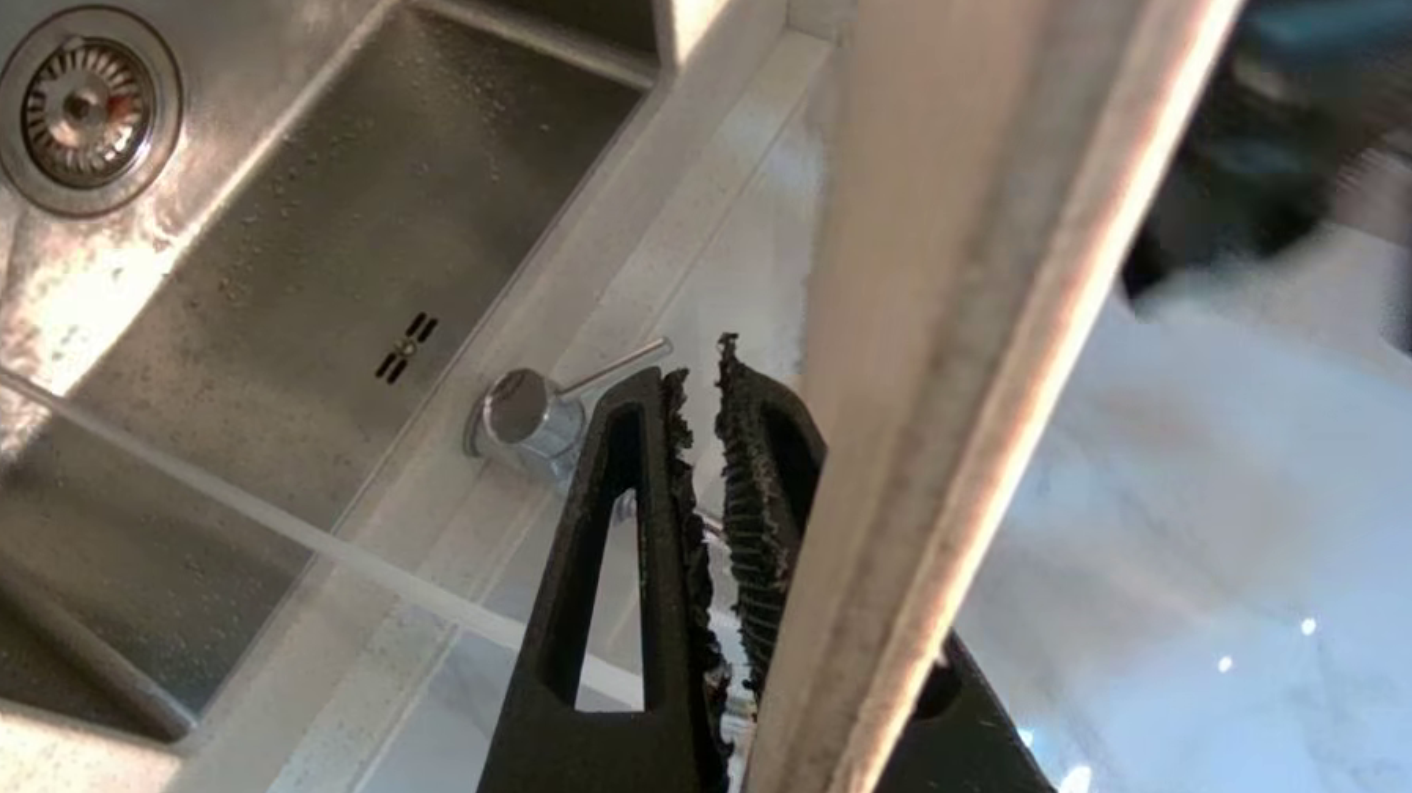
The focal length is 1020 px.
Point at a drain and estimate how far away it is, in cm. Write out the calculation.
Position in the image: (84, 112)
Edges: (86, 7), (86, 214)
Apparent size = 214 − 7 = 207 px
Actual size ≈ 11.3 cm
Depth = focal length × actual size ÷ apparent size = 1020 × 11.3 ÷ 207 = 55.7 cm
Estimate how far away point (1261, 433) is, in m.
0.633
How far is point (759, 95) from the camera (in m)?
0.776
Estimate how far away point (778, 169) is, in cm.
75.6
